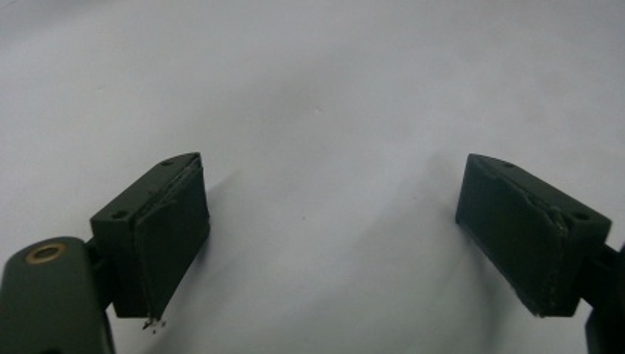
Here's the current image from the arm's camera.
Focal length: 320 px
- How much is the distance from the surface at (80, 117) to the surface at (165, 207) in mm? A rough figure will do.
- 76mm.
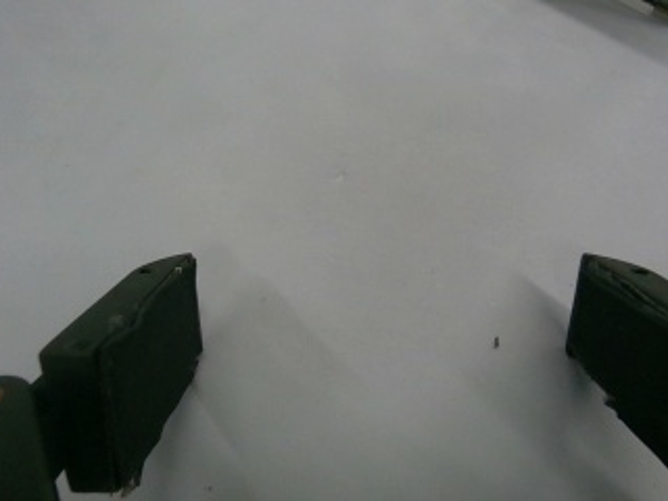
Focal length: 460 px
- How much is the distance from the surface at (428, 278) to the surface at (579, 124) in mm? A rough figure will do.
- 67mm.
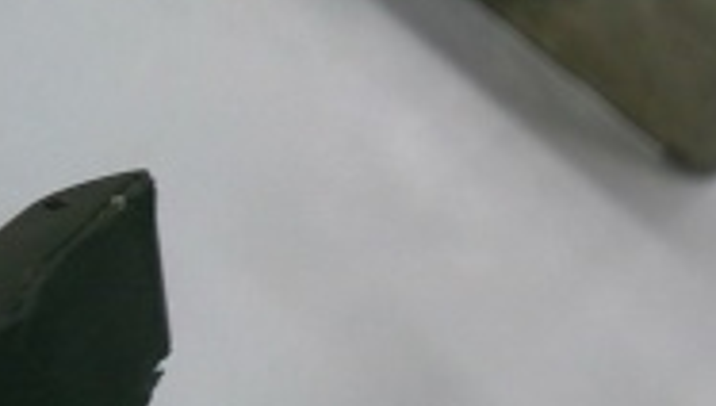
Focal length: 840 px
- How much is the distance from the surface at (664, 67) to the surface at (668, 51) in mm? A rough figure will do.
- 5mm.
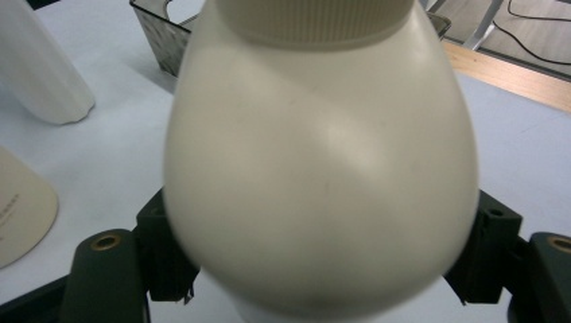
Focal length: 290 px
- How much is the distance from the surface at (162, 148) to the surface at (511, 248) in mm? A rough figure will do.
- 263mm.
